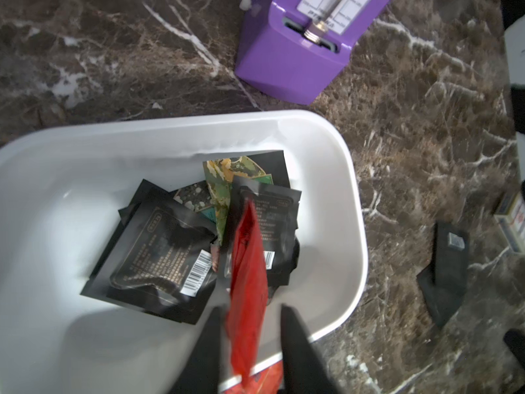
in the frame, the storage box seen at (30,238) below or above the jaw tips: Above.
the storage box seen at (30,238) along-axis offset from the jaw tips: 5.1 cm.
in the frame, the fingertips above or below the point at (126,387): Above.
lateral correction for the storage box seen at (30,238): Left.
